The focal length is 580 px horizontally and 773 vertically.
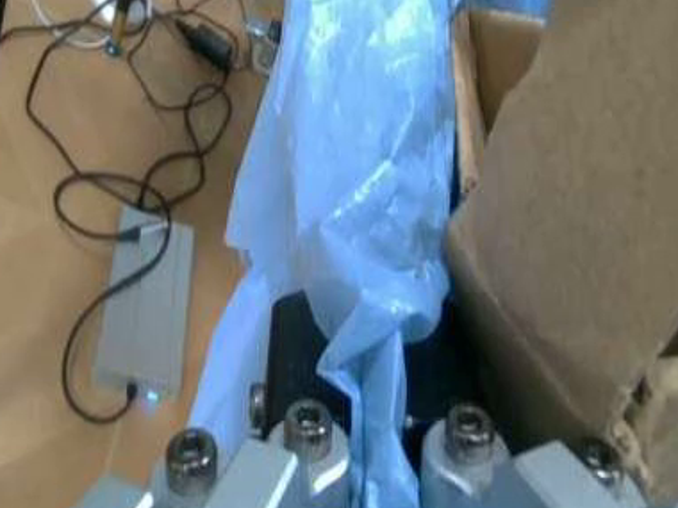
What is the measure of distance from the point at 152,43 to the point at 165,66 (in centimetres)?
6.0

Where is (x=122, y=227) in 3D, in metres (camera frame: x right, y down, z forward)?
(-0.393, -0.036, 1.025)

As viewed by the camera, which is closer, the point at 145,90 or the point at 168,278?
the point at 168,278

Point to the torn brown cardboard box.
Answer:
(634, 189)

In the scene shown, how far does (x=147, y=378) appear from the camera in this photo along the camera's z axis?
0.91 meters

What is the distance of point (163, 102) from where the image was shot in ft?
4.15

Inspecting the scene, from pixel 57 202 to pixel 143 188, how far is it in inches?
6.48

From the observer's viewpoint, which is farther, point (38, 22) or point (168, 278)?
point (38, 22)

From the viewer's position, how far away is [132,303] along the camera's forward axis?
96.1 cm

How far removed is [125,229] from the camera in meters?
1.02

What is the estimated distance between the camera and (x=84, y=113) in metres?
1.15

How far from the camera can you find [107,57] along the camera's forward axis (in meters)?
1.25

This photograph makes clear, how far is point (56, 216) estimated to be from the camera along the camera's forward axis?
3.333ft

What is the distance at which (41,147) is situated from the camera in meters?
1.07

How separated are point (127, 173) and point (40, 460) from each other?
0.47 metres

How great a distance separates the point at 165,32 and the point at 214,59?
0.13m

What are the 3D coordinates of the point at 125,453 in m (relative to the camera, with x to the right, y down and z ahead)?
(-0.337, 0.237, 0.886)
